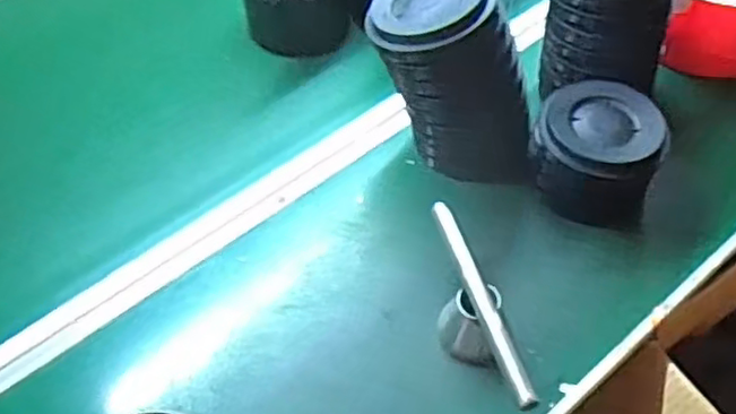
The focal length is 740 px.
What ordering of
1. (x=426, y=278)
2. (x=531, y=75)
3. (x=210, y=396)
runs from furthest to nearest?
(x=531, y=75) > (x=426, y=278) > (x=210, y=396)

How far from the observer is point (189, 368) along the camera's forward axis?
0.654 meters

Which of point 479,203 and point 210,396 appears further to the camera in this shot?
point 479,203

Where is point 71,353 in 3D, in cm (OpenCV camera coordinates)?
(-26.6, 13.2, 66.1)

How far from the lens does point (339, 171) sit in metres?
0.796

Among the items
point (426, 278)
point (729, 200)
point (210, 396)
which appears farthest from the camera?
point (729, 200)

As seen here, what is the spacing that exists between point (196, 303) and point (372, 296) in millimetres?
166

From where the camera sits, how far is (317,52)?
0.956 metres

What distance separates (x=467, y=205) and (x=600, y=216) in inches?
5.36

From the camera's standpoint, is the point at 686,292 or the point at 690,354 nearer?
the point at 686,292

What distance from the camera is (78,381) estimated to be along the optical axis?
25.44 inches

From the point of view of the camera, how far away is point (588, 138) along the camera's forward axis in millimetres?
713

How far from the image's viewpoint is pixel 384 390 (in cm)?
64.0

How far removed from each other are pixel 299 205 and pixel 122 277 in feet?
0.613

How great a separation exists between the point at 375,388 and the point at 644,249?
12.31 inches

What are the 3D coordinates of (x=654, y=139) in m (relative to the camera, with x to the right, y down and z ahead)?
(0.273, -0.064, 0.709)

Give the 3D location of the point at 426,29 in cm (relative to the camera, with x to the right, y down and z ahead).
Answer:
(5.4, -16.1, 67.6)

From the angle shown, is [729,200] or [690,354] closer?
[729,200]

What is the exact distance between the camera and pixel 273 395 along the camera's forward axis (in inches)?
25.00

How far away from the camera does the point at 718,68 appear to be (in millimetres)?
840

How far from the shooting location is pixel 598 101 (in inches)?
28.85

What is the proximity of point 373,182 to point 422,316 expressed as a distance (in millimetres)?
165

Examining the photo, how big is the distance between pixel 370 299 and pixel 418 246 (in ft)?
0.235
